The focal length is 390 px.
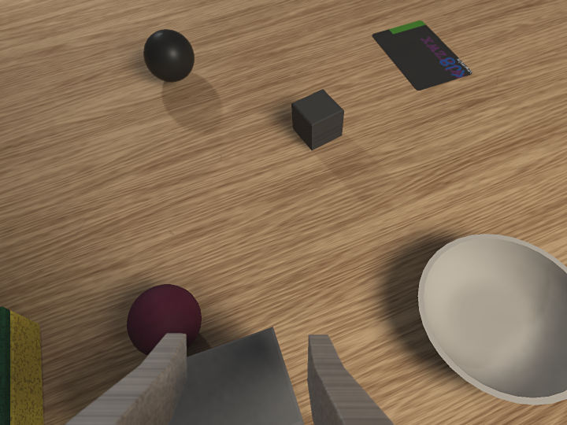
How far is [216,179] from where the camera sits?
0.294m

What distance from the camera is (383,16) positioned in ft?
1.274

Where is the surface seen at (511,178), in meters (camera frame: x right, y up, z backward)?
(0.162, 0.024, -0.278)

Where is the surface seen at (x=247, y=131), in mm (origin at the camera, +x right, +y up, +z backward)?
(-29, 66, -318)

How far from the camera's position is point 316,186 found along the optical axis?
0.285m

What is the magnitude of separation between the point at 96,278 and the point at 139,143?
0.117 meters

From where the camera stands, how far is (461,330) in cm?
22.1

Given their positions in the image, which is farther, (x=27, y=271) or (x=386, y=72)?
(x=386, y=72)

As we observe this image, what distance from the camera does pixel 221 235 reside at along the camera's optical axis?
0.268 m

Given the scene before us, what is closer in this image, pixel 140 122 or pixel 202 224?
pixel 202 224

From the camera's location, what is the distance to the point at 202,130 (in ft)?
1.055

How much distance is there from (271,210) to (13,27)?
0.371m

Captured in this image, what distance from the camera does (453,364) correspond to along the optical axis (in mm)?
193

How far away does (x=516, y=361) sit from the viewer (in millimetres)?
211

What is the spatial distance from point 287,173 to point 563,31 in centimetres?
29.5

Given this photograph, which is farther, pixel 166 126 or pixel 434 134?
pixel 166 126

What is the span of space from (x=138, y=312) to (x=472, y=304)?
7.35 inches
